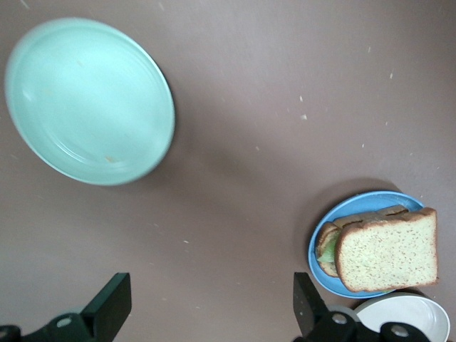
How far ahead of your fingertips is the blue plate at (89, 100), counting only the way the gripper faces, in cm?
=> 20.3 cm
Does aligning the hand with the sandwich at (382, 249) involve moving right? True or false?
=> true
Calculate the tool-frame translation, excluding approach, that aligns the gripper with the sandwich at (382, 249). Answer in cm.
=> right 22.0 cm, then down 6.1 cm
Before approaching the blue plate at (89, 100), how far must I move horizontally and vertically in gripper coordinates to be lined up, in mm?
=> left 172 mm, then up 141 mm
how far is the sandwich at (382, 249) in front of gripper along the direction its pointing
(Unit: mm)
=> 210 mm
